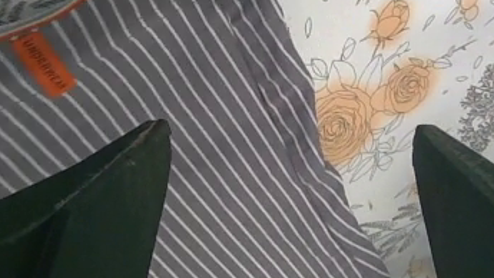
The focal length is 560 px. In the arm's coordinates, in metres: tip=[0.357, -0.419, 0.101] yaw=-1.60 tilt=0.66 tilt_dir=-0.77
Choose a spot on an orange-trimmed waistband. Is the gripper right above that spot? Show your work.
Orange-trimmed waistband: at (65, 12)
Where the gripper would land: (198, 43)
Error right in the picture ≈ -0.045 m
Error up in the picture ≈ 0.021 m
Picture right, in the arm's axes = (cos(yaw), sin(yaw)) = (cos(-1.60), sin(-1.60)) = (-0.029, -1.000)
Picture up, in the arm's axes = (-sin(yaw), cos(yaw)) = (1.000, -0.029)
Move = error right * picture right + error up * picture up = -0.045 * (-0.029, -1.000) + 0.021 * (1.000, -0.029) = (0.022, 0.044) m
Target = tip + move = (0.357, -0.419) + (0.022, 0.044) = (0.379, -0.375) m
Length of the move = sqrt(0.022^2 + 0.044^2) = 0.049 m
Lined up (within 0.02 m)? 0.049 >= 0.02, so no
